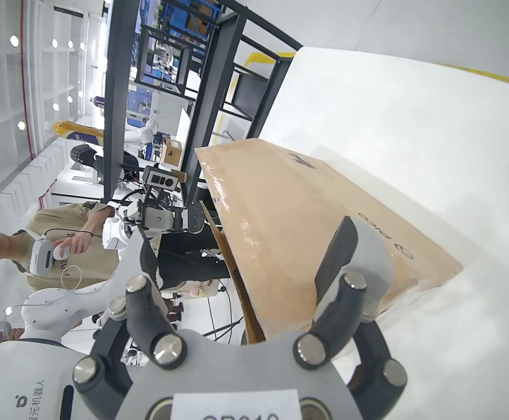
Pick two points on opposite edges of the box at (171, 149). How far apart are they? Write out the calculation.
Physical span ≈ 20.8 cm
Edge pixels: (168, 164), (174, 140)
Span in pixels = √((174 - 168)² + (164 - 140)²) = 25 px
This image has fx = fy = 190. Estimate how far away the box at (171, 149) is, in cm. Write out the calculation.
Distance = focal length × physical span / span in pixels = 190 × 20.8 / 25 = 158.1 cm
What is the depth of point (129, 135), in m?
1.267
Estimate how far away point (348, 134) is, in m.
0.363
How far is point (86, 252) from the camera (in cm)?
80.3
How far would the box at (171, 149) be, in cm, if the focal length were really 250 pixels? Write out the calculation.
Distance = focal length × physical span / span in pixels = 250 × 20.8 / 25 = 208.0 cm
